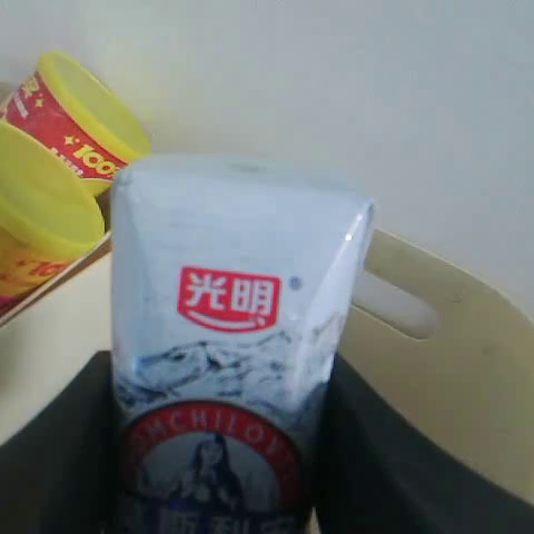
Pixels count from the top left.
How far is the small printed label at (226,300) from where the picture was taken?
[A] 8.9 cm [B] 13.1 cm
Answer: A
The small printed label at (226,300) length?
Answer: 1.6 cm.
